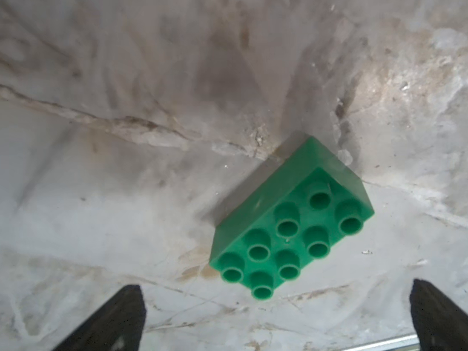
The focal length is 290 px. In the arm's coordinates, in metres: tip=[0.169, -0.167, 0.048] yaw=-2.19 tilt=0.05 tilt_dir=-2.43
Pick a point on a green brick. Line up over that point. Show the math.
Green brick: pixel (291, 223)
Spot straight below the gripper: (274, 246)
Gap right in the image ≈ 0.006 m
Gap up in the image ≈ 0.010 m
Image right, in the arm's axes = (cos(yaw), sin(yaw)) = (cos(-2.19), sin(-2.19)) = (-0.580, -0.814)
Image up, in the arm's axes = (-sin(yaw), cos(yaw)) = (0.814, -0.580)
Move = gap right × image right + gap up × image up = 0.006 × (-0.580, -0.814) + 0.010 × (0.814, -0.580) = (0.005, -0.011) m
Goal = tip + move = (0.169, -0.167) + (0.005, -0.011) = (0.174, -0.178) m
Length of the move = √(0.005² + (-0.011)²) = 0.012 m
Lined up before the move (within 0.02 m)? 0.012 < 0.02, so yes
